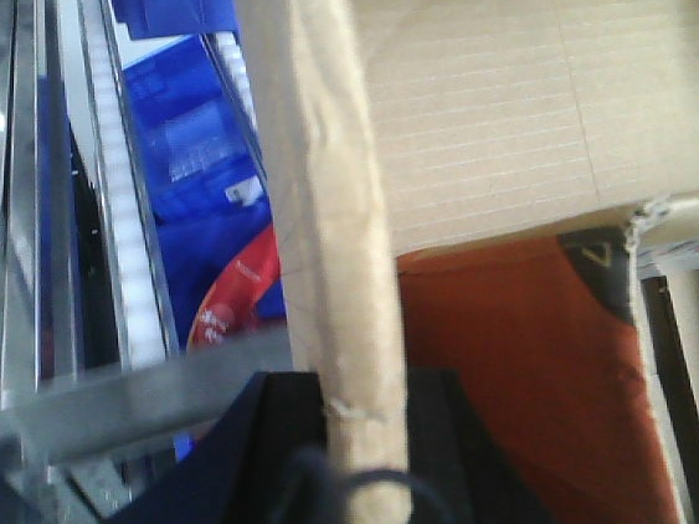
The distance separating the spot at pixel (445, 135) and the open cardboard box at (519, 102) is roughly 4.1 centimetres.
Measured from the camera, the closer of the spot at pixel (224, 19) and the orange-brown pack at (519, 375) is the orange-brown pack at (519, 375).
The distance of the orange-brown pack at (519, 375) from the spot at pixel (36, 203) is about 48.9 centimetres.
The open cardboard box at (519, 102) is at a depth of 28.0 centimetres.
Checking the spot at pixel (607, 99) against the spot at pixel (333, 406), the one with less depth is the spot at pixel (333, 406).
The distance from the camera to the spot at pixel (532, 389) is 14.4 centimetres.
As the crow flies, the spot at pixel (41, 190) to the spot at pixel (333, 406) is 53.2 centimetres.
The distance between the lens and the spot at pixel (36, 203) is 52.0 centimetres.
